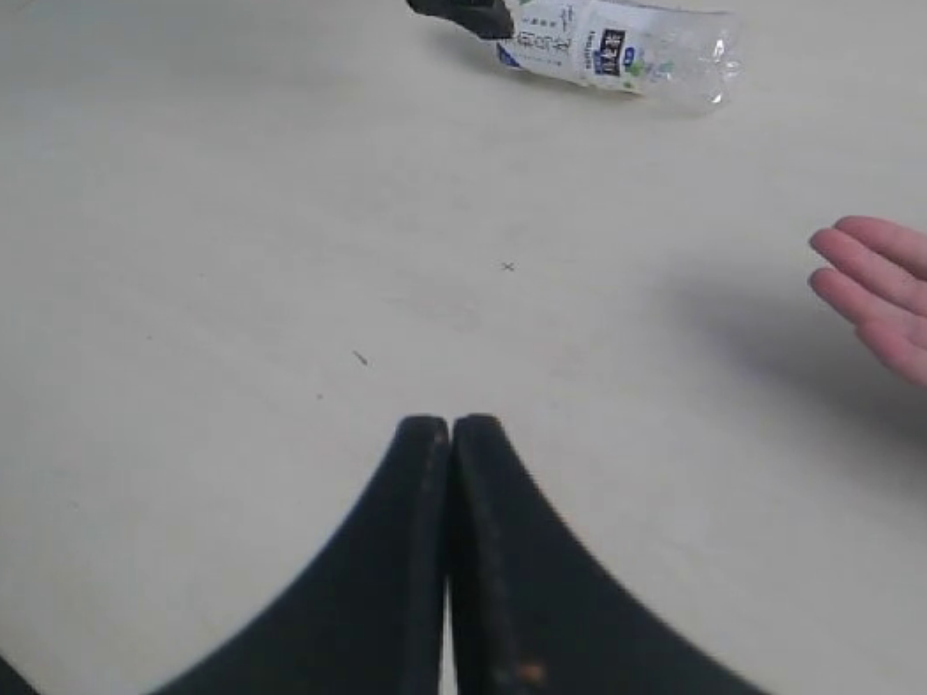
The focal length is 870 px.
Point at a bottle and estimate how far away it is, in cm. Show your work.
Location: (580, 37)
Edge pixels: (514, 34), (738, 65)
Apparent span = √((738 − 514)² + (65 − 34)²) = 226 px
True span ≈ 15.4 cm
Depth = focal length × true span ÷ apparent span = 870 × 15.4 ÷ 226 = 59.3 cm
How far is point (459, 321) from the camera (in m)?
0.51
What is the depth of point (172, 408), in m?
0.50
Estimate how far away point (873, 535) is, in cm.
38.1
